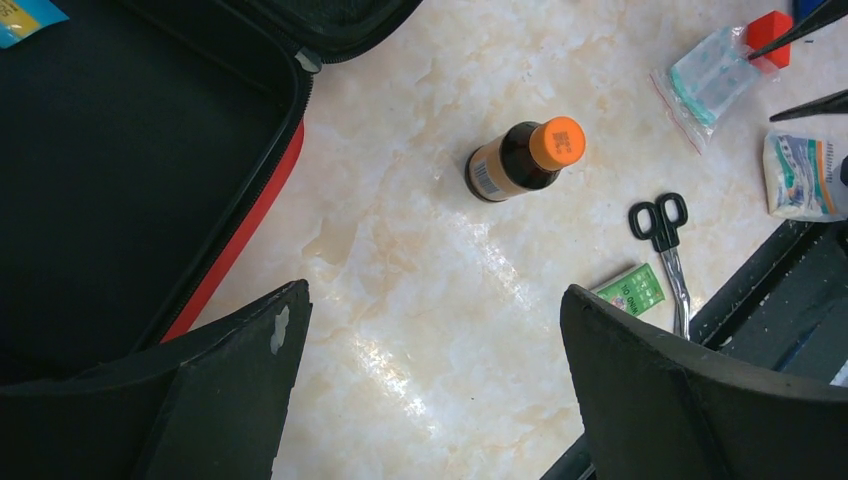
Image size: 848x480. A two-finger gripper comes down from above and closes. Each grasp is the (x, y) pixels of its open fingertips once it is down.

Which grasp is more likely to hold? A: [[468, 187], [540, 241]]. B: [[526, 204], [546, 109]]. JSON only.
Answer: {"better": "B", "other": "misses"}

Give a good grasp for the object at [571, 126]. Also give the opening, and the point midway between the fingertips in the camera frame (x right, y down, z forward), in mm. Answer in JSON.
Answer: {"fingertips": [[479, 140], [580, 169]], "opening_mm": 74, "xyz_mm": [64, -54, 273]}

